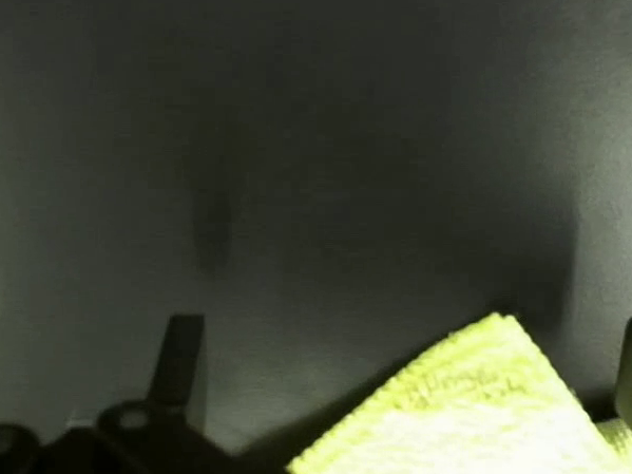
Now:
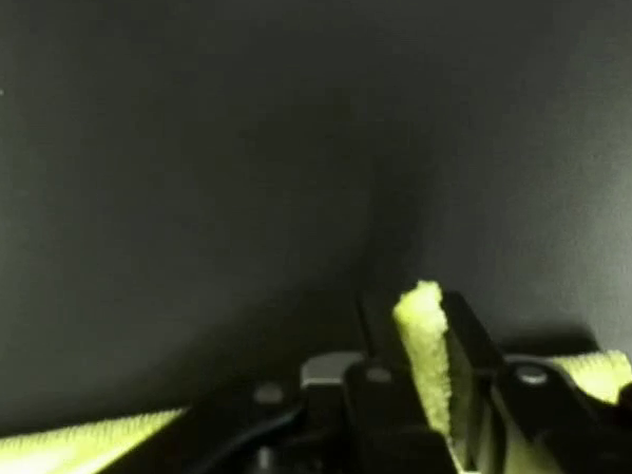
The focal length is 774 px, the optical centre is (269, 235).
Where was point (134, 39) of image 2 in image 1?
[63, 153]
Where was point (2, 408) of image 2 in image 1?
out of view
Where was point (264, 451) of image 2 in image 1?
on the gripper
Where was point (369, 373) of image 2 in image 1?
on the gripper
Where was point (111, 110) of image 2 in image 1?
[53, 231]
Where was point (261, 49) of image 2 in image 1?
[203, 141]
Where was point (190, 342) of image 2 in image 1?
hidden
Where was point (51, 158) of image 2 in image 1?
out of view
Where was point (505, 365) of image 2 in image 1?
on the gripper
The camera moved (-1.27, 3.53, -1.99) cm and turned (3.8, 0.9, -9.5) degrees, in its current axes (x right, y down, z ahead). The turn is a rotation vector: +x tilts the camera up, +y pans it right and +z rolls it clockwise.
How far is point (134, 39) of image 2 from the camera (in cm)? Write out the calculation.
In image 1: (63, 153)
Lens distortion: small
With the camera's turn undone = (63, 153) rotated by (-3.8, -0.9, 9.5) degrees = (63, 170)
Parallax in y = 170 - 39 = 131 px
Pixels from centre = 170 - 235 = -65 px
Depth = (focal length * move down - pixels from centre * move ahead) / parallax = (774 * 3.53 - (-65) * (-1.99)) / 131 = (2732.22 - 129.35) / 131 = 2602.87 / 131 = 19.9 cm
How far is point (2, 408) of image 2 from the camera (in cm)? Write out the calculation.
In image 1: out of view, so can't triangulate
Depth ~ 22.3 cm
